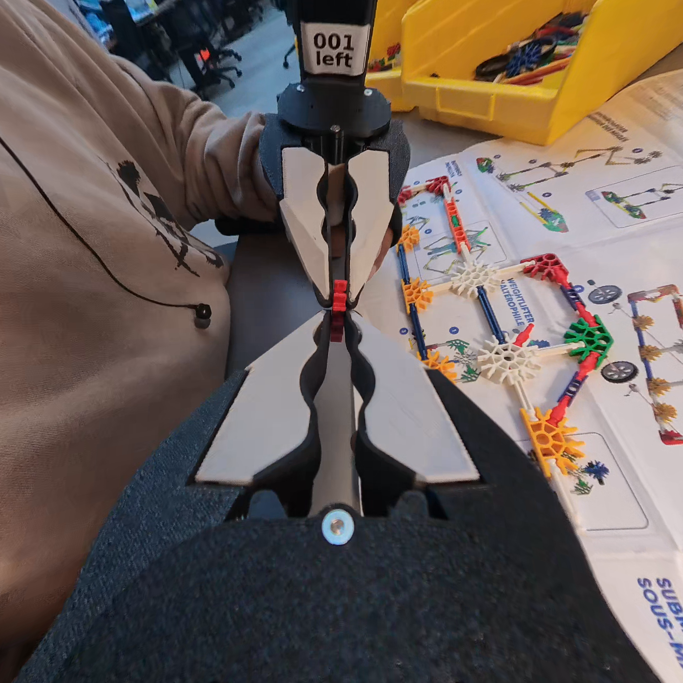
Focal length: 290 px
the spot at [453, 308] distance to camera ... 23.1 cm
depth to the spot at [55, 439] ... 15.5 cm
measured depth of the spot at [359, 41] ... 16.7 cm
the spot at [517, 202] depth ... 26.5 cm
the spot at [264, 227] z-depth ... 37.1 cm
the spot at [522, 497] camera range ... 6.0 cm
